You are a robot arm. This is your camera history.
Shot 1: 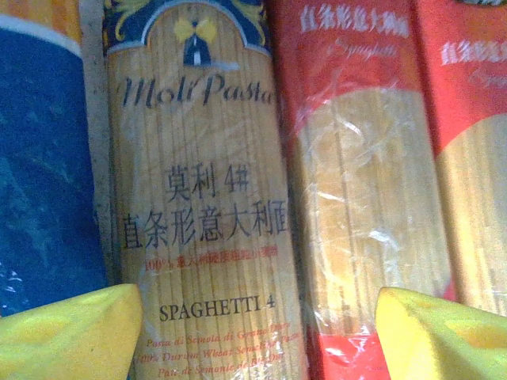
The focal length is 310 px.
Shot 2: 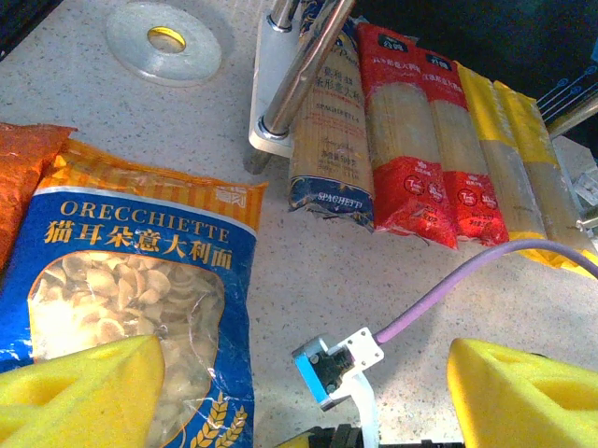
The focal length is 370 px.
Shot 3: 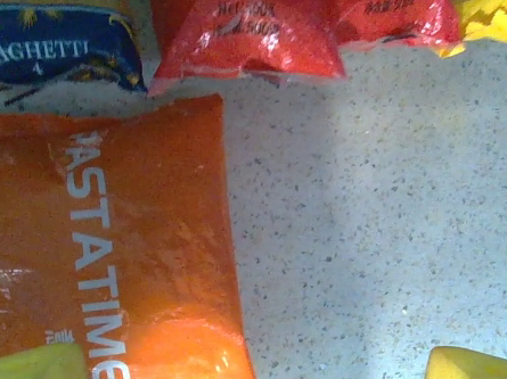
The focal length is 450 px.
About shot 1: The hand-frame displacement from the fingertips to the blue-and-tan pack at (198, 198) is 2.4 cm to the left, 1.3 cm up and 4.1 cm forward.
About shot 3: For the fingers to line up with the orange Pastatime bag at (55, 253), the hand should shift 8.2 cm to the left.
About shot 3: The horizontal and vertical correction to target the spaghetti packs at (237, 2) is 0.8 cm to the left and 6.5 cm up.
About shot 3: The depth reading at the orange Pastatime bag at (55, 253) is 18.2 cm.
